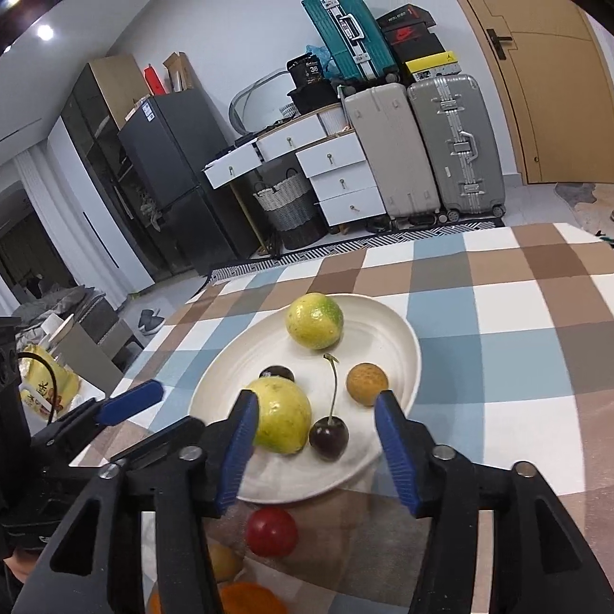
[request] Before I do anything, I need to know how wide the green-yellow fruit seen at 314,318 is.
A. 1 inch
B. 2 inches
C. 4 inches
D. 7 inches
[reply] B
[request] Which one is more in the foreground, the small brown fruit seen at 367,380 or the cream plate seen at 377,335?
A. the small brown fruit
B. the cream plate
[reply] A
